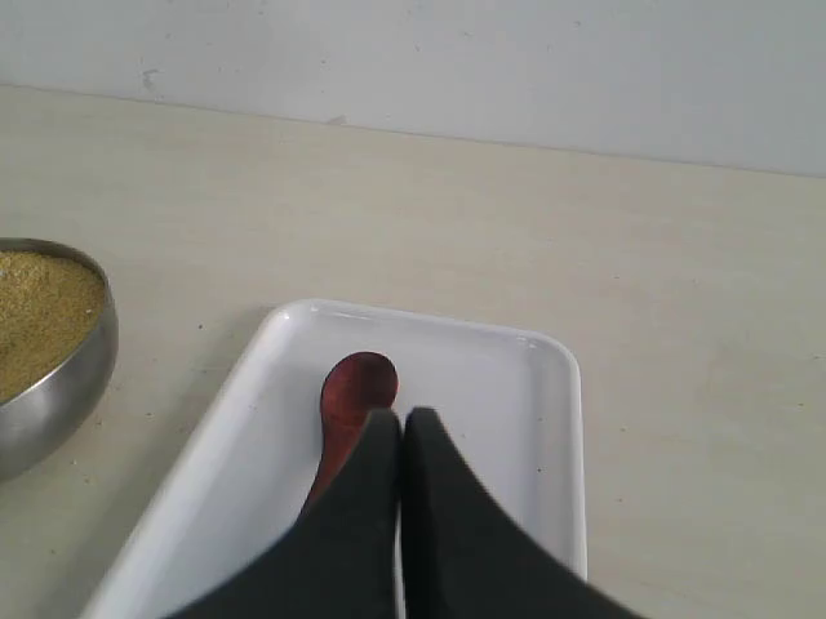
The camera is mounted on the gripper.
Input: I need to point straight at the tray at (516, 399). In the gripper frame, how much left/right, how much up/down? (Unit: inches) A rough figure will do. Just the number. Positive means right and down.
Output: [3, 5]
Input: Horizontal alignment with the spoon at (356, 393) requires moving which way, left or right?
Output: left
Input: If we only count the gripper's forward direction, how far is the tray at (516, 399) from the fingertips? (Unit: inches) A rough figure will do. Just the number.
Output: 9
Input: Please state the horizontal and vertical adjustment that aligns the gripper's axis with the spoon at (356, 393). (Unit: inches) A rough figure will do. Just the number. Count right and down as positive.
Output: [-1, 4]
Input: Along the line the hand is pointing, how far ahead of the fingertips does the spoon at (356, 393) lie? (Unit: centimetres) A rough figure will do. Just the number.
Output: 21
